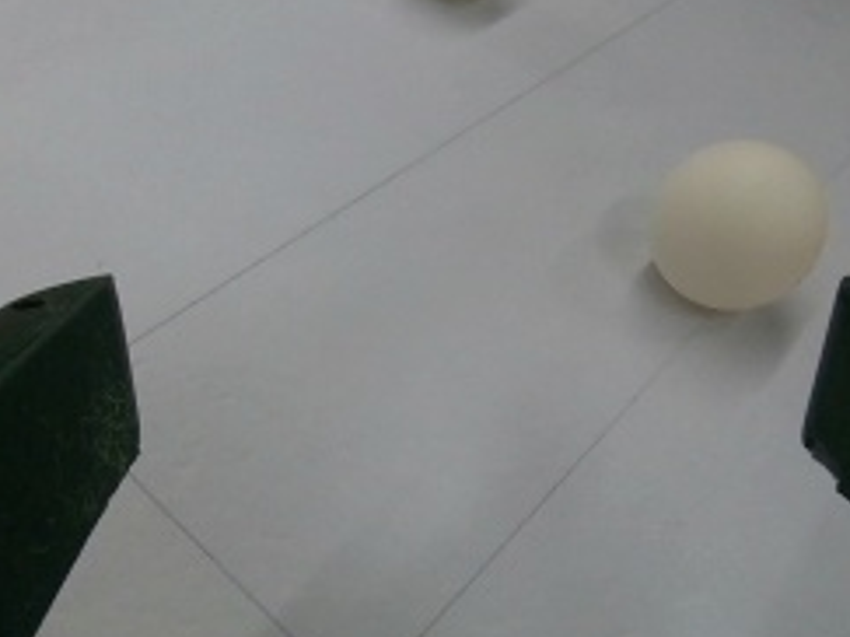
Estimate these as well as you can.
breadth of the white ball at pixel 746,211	3.7 cm
